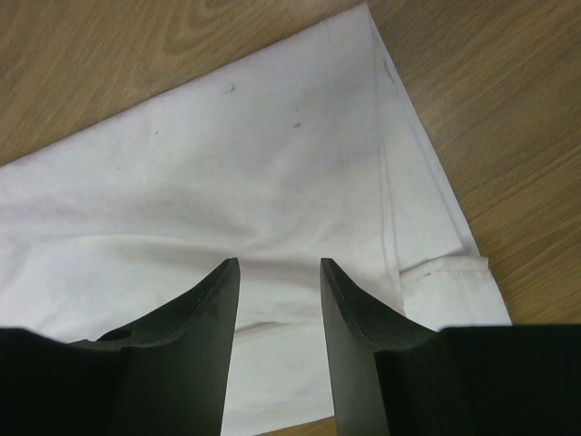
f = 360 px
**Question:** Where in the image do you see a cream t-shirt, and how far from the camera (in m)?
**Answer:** <272, 163>, 0.187 m

